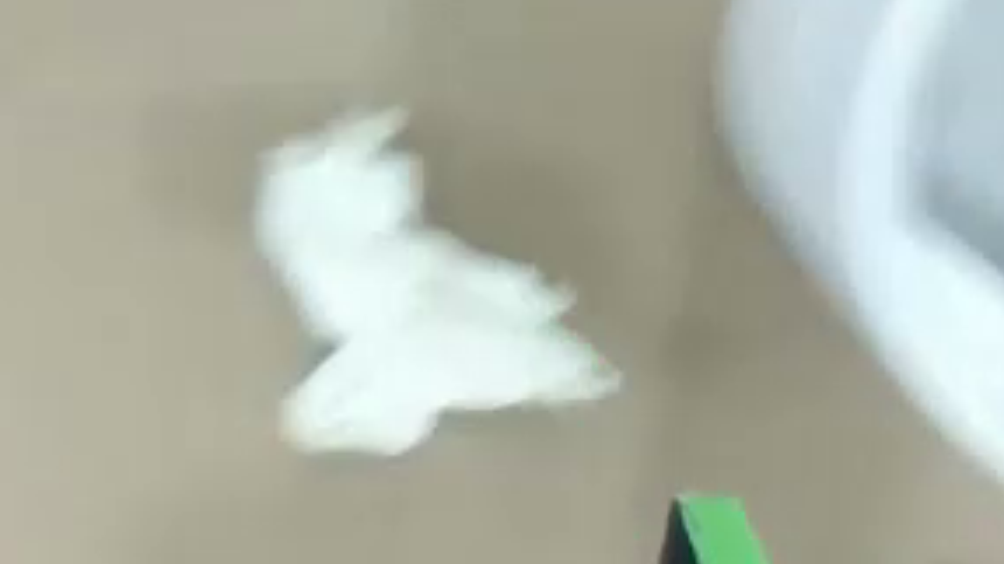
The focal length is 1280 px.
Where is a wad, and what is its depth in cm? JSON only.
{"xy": [411, 313], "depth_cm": 31.3}
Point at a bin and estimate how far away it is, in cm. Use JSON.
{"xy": [935, 274], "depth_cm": 18.5}
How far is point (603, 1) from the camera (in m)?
0.31
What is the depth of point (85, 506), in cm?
35.6
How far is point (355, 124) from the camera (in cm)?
32.2
